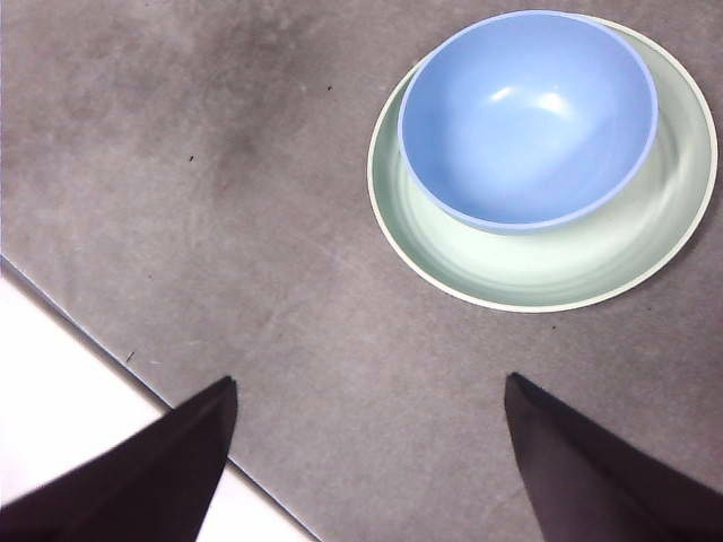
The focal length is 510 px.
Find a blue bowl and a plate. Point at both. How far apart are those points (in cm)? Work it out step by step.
Blue bowl: at (528, 115), depth ~ 34.6 cm
Plate: at (583, 262), depth ~ 30.6 cm
Difference in the image plane ~ 10.2 cm
Depth difference = 34.6 - 30.6 = 4.0 cm
Total distance = sqrt(difference in the image plane**2 + depth difference**2) = sqrt(10.2**2 + 4.0**2) = 11.0 cm
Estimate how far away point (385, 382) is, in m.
0.315
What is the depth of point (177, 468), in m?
0.092
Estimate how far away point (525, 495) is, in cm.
27.8
